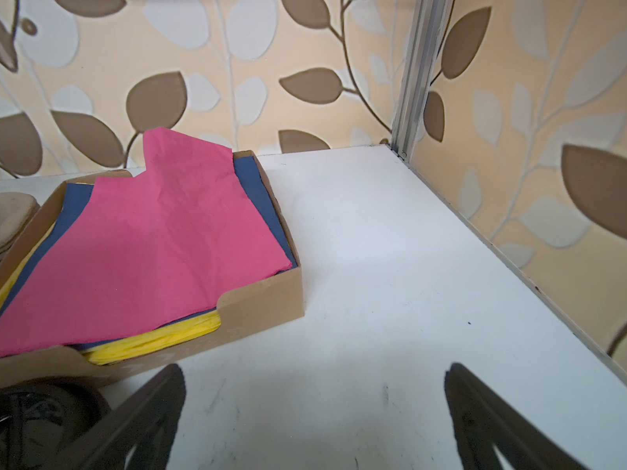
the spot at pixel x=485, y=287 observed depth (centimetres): 25.4
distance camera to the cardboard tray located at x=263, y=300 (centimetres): 19.6
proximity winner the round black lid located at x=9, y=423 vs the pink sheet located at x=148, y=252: round black lid
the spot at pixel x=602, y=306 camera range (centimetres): 25.4
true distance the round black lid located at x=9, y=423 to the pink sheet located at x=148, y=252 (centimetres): 11.4
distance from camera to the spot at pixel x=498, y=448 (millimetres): 73
